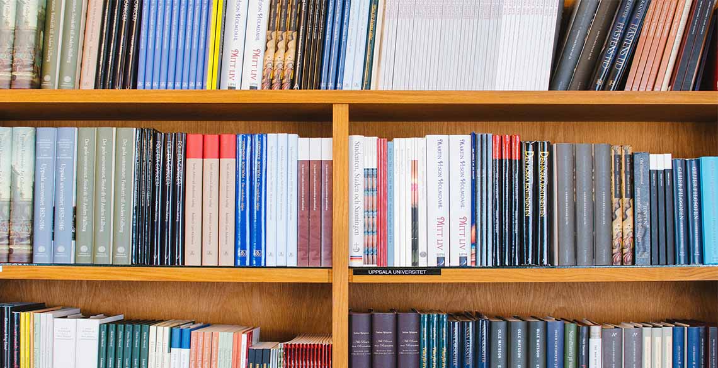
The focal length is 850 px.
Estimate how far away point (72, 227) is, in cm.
153.0
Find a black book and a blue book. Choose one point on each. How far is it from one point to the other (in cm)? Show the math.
Black book: at (157, 197), depth ~ 154.1 cm
Blue book: at (44, 195), depth ~ 153.5 cm
Gap in the image plane ~ 20.3 cm
Depth gap = 154.1 - 153.5 = 0.6 cm
Distance = sqrt(gap in the image plane**2 + depth gap**2) = sqrt(20.3**2 + 0.6**2) = 20.3 cm
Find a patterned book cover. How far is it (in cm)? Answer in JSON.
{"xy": [21, 195], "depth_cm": 153.6}
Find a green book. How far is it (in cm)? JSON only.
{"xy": [85, 195], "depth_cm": 153.1}
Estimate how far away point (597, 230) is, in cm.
153.3
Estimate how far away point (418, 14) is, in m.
1.551
